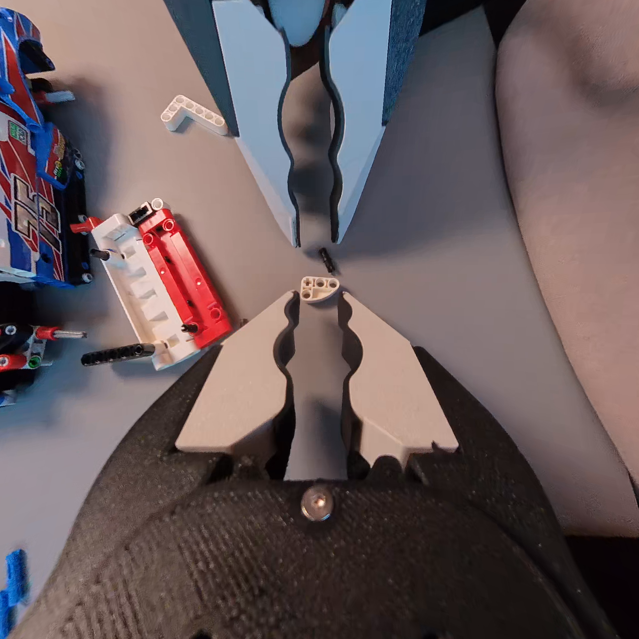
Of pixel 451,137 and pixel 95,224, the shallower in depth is pixel 95,224.
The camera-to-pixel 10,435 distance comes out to fifteen centimetres.
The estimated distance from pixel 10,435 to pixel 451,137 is thirty-four centimetres.
